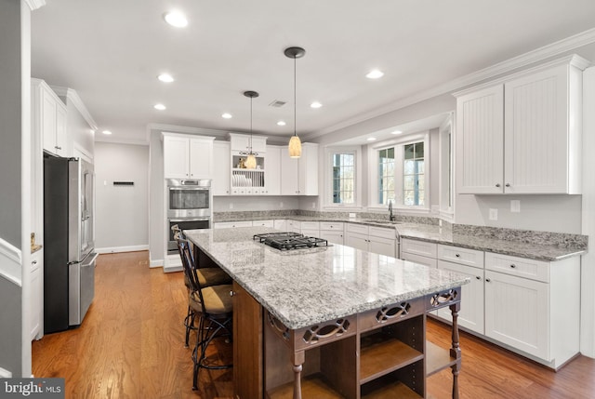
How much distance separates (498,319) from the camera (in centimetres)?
249

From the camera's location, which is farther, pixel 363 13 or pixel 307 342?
pixel 363 13

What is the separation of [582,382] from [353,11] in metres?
3.10

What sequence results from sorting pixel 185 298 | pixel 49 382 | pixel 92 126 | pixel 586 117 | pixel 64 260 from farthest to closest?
pixel 92 126 → pixel 185 298 → pixel 64 260 → pixel 586 117 → pixel 49 382

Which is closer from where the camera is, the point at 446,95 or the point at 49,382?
the point at 49,382

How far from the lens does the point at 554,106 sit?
2379 millimetres

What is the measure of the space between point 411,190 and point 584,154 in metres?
2.40

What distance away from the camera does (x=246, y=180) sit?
19.4 feet

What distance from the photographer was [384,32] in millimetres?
2342

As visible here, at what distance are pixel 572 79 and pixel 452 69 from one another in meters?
0.99

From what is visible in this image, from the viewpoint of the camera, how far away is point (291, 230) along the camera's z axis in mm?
5871

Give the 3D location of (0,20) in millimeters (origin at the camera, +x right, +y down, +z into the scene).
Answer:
(-1728, -1038, 1716)

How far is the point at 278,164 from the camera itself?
20.4 ft

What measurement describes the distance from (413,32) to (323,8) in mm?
799

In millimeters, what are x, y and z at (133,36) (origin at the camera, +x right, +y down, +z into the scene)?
(-1338, -1326, 2404)

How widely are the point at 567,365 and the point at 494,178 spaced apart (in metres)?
1.59

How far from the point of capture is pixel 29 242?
5.99ft

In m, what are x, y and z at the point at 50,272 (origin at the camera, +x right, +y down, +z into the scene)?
(-2.45, 0.72, 2.93)

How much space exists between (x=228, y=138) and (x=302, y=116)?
6.03 feet

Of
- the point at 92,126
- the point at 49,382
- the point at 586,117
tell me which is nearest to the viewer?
the point at 49,382

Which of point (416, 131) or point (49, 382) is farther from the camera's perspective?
point (416, 131)

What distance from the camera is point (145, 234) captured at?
731cm

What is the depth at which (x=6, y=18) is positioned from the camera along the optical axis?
172cm
